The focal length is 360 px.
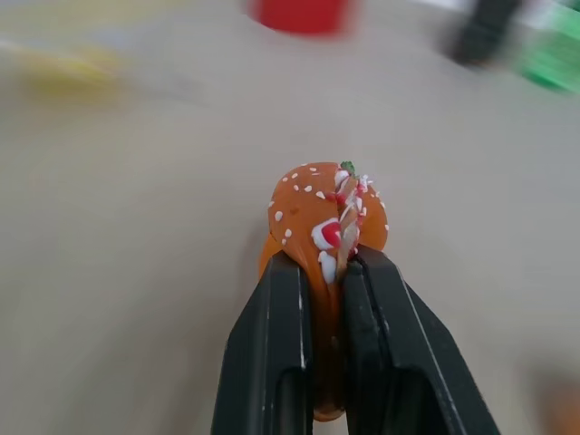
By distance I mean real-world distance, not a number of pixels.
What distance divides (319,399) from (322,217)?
0.121 ft

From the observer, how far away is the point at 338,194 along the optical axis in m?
0.086

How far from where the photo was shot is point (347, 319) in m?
0.063

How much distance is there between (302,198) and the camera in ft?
0.284

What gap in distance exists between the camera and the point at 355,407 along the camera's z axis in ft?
0.205

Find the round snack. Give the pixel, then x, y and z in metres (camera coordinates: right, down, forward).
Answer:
(324, 217), at (0.009, 0.000, 0.080)

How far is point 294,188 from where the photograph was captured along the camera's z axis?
0.301 ft

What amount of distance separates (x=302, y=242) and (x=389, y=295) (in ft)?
0.070

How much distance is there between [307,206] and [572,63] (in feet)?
1.288

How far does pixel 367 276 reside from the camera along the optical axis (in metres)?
0.069

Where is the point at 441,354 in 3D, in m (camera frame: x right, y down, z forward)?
(0.026, 0.023, 0.059)

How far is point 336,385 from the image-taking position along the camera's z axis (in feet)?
0.223

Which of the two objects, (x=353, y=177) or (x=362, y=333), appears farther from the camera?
(x=353, y=177)

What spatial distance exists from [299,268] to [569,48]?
40.7cm

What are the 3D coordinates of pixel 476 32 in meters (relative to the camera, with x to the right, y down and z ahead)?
(0.189, -0.184, 0.348)

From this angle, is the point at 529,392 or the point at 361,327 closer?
the point at 361,327

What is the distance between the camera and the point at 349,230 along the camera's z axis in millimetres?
79

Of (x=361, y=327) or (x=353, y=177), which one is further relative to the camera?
(x=353, y=177)
